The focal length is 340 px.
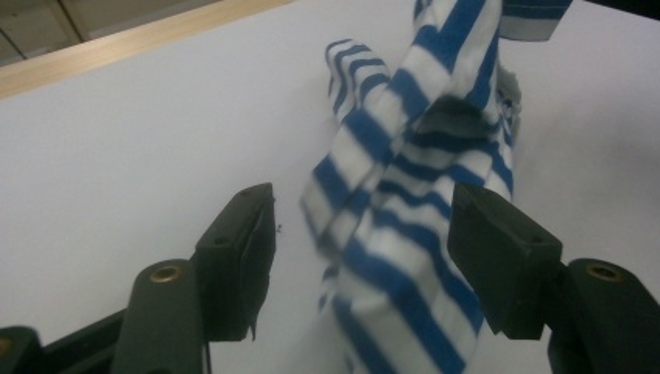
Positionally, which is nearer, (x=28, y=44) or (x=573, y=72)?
(x=573, y=72)

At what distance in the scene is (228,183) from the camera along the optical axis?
0.700ft

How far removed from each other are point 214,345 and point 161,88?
21.5cm

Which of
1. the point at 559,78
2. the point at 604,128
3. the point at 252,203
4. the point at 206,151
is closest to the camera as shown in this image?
the point at 252,203

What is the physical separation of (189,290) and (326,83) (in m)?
0.249

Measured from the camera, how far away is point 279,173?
220 mm

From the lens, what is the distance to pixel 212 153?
230 millimetres

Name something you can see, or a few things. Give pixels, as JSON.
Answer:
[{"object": "striped cloth", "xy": [405, 194]}]

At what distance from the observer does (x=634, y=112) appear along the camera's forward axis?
0.894 feet

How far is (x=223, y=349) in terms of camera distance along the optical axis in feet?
0.495

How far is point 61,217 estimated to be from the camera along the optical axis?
19.3 cm

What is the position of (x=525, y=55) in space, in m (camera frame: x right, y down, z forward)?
(0.190, -0.129, 0.328)

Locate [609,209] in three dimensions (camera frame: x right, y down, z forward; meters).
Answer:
(0.173, 0.014, 0.208)

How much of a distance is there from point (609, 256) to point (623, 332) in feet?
0.588

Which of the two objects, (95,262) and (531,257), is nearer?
(531,257)

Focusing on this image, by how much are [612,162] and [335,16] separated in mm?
290

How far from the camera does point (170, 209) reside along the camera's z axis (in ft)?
0.652

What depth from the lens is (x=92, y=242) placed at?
0.604 feet
